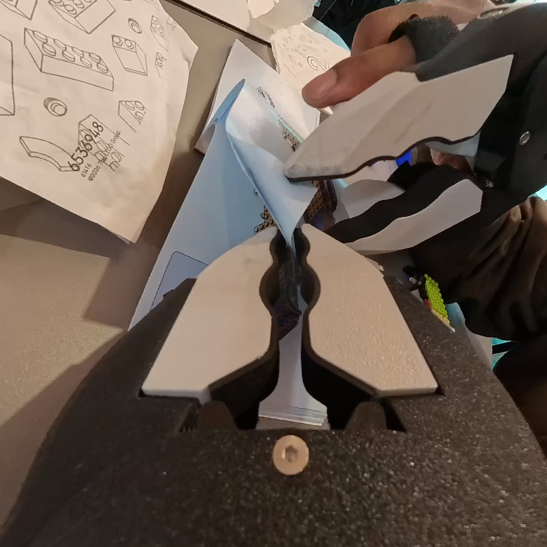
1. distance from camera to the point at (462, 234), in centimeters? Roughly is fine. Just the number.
32
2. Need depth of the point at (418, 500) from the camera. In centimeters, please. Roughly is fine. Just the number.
5
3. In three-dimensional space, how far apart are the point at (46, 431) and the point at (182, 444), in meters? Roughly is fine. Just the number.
0.09
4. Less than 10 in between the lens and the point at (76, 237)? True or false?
True
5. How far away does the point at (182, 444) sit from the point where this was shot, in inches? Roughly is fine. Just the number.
2
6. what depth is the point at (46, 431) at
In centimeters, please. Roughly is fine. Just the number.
11
